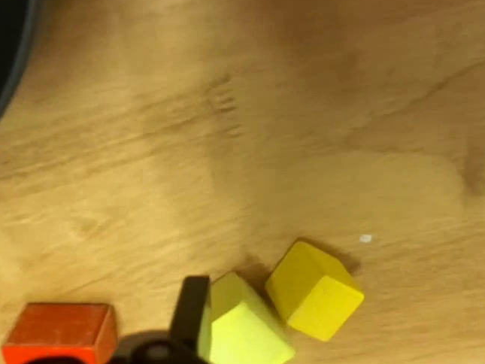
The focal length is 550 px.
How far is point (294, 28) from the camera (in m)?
0.18
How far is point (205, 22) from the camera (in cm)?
17.8
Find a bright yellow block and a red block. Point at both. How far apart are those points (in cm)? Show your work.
Bright yellow block: pixel (314, 293), depth ≈ 21.1 cm
Red block: pixel (61, 329), depth ≈ 22.4 cm
Difference in the image plane ≈ 10.3 cm
Depth difference = 22.4 − 21.1 = 1.3 cm
Total distance = √(difference in the image plane² + depth difference²) = √(10.3² + 1.3²) = 10.4 cm
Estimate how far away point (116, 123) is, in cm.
19.6
